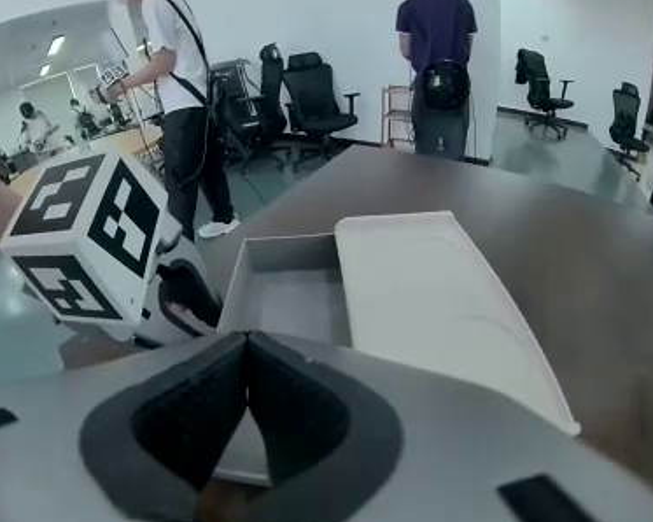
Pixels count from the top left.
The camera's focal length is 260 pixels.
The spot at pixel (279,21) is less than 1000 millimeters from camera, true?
no
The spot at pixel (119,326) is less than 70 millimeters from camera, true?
no
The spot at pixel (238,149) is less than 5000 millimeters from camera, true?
yes
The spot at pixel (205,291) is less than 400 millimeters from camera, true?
yes
